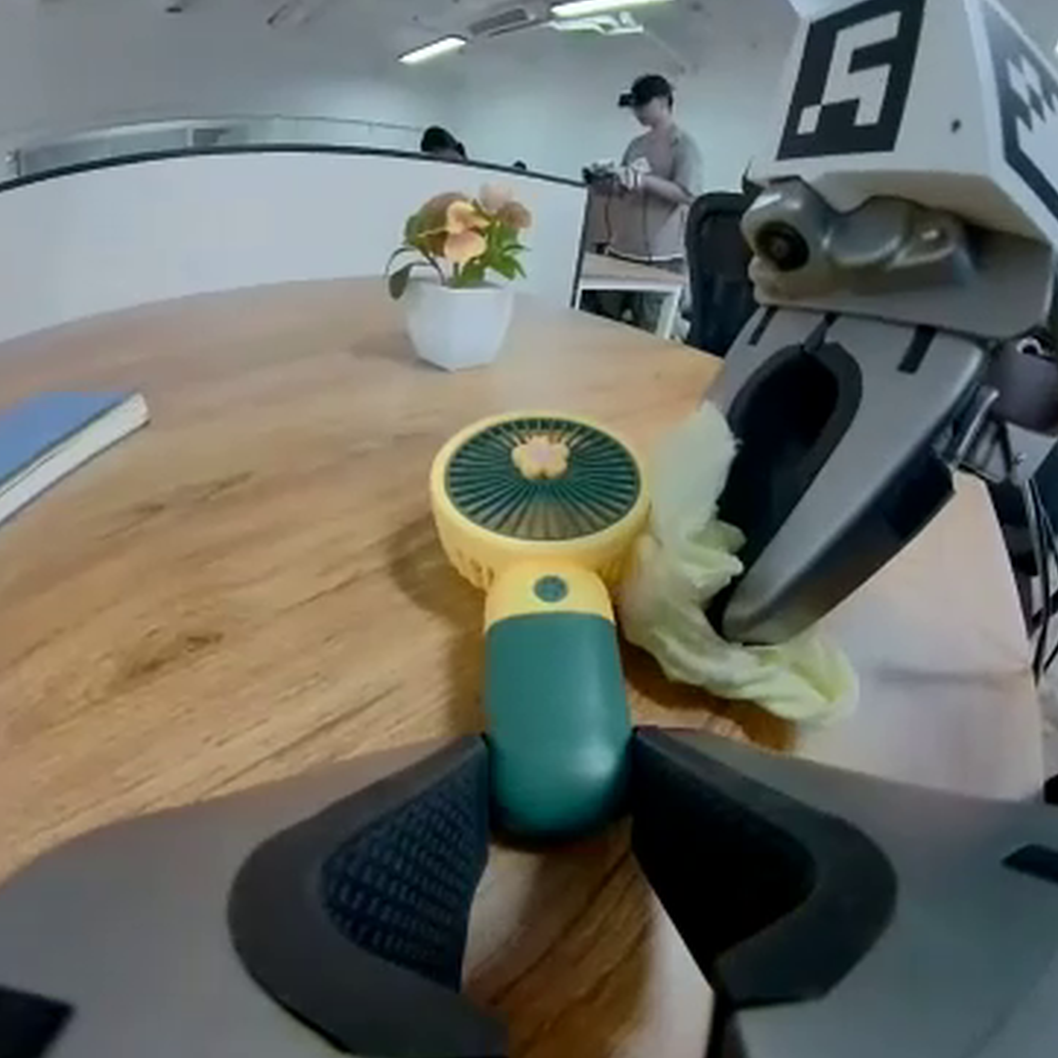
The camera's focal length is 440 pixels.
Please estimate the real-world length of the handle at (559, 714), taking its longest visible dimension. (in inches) 2.7 inches.
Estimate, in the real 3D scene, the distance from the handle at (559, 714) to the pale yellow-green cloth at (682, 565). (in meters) 0.053 meters.
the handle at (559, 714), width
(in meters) 0.034 meters.
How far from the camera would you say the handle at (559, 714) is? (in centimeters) 9.9 centimeters.
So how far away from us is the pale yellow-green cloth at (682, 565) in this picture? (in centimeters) 12.2 centimeters.
